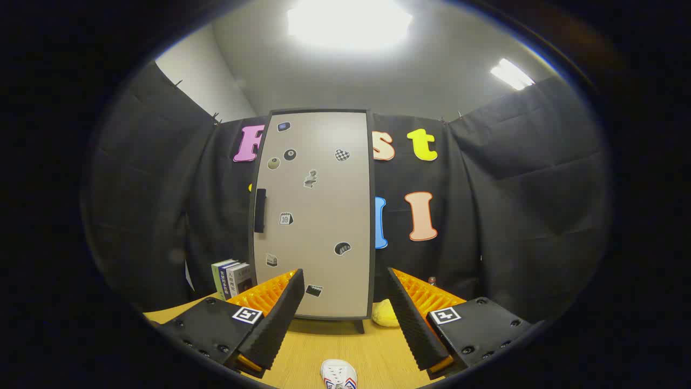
[request] Please report the distance between the lens and the spot at (320, 328). No need to be exact.
[reply] ~49 cm
[request] In this picture, how far from the camera is the spot at (334, 330)? No need to be exact.
[reply] ~48 cm
